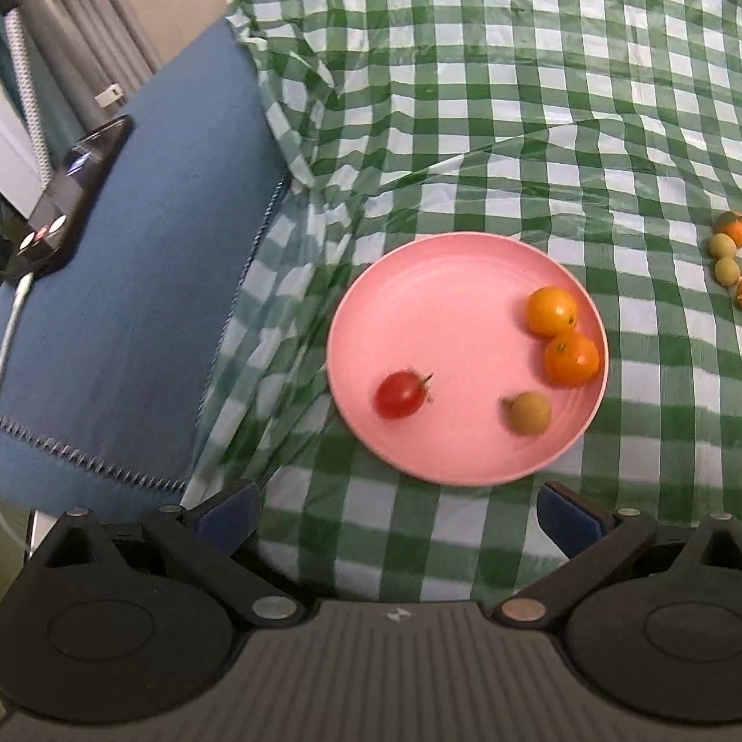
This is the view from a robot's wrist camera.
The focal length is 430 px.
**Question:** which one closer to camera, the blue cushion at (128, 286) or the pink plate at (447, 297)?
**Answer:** The blue cushion

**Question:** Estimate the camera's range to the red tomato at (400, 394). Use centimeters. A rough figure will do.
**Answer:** 28 centimeters

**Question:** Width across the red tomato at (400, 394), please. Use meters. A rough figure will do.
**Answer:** 0.03 meters

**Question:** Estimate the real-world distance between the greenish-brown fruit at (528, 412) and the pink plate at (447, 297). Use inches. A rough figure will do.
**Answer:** 4 inches

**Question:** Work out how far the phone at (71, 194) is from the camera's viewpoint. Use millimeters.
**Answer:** 211 millimeters

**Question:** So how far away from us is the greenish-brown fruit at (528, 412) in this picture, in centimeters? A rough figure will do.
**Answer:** 27 centimeters

